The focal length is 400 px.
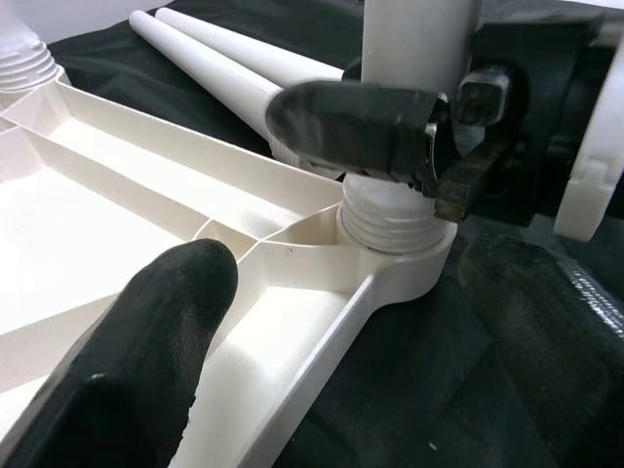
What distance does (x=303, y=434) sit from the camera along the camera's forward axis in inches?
6.07

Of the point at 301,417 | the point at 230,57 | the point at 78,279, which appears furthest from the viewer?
the point at 230,57

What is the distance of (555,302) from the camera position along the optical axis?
0.225 feet

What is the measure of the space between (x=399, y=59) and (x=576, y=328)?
0.09 meters

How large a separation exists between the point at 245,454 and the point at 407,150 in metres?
0.10

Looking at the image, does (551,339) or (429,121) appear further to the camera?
(429,121)

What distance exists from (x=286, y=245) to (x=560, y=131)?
4.66 inches

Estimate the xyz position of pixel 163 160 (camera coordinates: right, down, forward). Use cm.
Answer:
(-10.9, -5.1, 27.9)

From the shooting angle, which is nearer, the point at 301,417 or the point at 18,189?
the point at 301,417

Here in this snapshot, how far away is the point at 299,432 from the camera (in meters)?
0.15

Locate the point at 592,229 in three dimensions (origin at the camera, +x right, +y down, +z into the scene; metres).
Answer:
(0.068, -0.001, 0.098)

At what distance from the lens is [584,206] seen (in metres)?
0.10

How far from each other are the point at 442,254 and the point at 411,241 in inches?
0.80

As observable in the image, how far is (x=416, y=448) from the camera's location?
148 mm

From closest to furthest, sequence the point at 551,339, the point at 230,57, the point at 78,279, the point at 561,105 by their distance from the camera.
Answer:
1. the point at 551,339
2. the point at 561,105
3. the point at 78,279
4. the point at 230,57

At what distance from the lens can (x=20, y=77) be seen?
0.31 meters

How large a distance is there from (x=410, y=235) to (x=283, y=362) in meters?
0.08

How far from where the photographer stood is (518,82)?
0.10 meters

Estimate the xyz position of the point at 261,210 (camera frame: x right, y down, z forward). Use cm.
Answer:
(-3.3, -1.4, 23.5)

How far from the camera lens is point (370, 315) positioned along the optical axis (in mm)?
189

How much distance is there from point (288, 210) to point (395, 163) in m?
0.12

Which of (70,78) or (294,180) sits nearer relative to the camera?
(294,180)

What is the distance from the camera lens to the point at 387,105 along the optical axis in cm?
11.2
